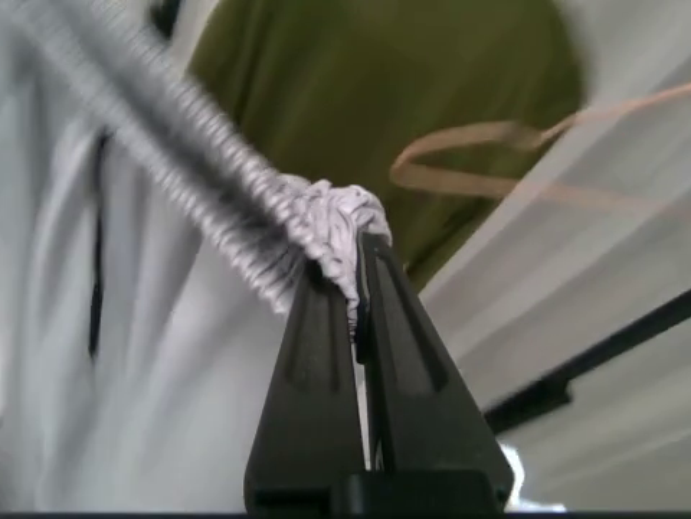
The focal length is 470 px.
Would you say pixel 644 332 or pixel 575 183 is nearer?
pixel 644 332

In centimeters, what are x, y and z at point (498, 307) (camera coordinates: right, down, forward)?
(39.4, 12.4, 123.8)

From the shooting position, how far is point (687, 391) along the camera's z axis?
1093 millimetres

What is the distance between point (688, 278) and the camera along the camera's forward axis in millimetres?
1003

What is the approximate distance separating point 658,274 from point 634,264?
49 mm

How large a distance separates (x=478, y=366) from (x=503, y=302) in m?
0.229

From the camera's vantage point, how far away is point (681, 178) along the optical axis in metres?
0.930

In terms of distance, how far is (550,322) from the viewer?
120.0 centimetres

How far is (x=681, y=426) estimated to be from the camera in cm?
112.3

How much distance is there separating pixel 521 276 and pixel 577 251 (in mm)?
143

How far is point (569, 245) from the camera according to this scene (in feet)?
3.587

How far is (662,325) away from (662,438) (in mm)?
902

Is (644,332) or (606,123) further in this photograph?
(606,123)

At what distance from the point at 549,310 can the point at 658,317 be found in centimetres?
75.4

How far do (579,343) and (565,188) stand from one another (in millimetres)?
394

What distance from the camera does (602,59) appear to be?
0.919 meters

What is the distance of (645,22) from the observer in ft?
2.840

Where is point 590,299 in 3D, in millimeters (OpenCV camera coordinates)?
(568, 92, 1123)

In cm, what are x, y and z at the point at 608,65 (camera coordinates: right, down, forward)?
(50.1, -37.1, 92.2)

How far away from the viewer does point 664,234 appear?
3.237 ft
